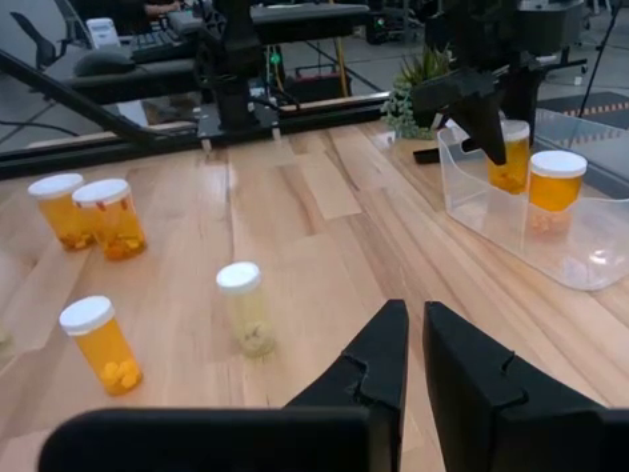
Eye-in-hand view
[INFO] the small pale bottle at (240, 278) span across: 0.9 in
